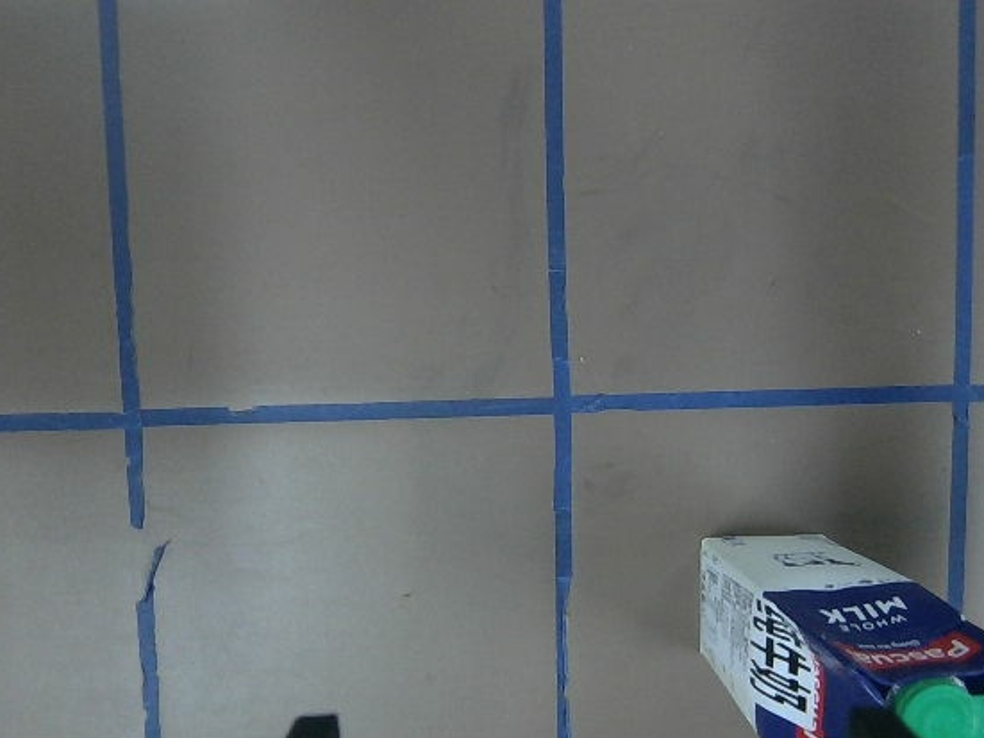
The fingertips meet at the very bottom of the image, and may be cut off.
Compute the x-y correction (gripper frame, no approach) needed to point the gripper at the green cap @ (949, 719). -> right: 14.3 cm, down: 6.5 cm
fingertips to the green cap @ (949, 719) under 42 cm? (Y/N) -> Y
